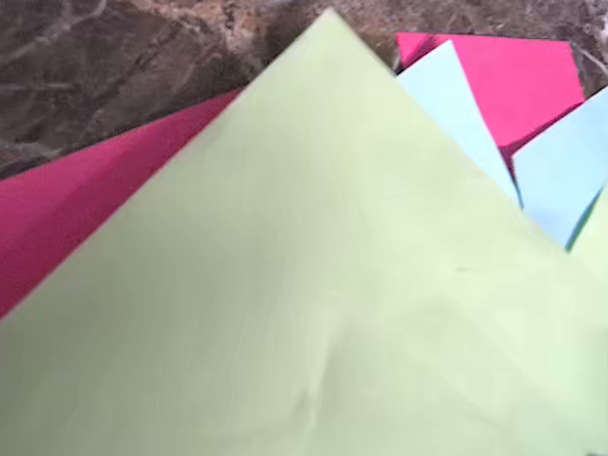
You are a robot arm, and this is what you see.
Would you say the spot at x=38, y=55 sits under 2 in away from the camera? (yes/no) no
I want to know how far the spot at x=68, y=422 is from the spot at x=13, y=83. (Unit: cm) Around 6.8 cm, point to point.
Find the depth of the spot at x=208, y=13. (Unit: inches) 6.3 in.
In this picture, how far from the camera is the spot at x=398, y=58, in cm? 21.4 cm or so.
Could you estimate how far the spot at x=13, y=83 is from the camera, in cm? That's 12.3 cm.
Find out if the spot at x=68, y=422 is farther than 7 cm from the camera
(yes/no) yes
